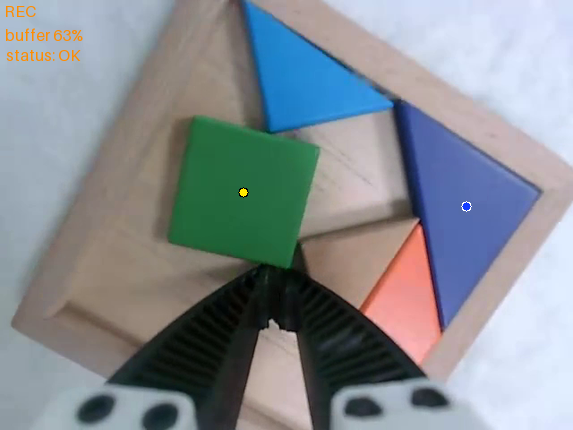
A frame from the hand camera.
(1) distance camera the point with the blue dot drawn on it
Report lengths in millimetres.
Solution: 117 mm.
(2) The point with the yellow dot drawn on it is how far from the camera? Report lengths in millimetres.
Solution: 116 mm.
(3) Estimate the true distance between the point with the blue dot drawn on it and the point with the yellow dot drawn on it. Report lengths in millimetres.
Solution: 64 mm.
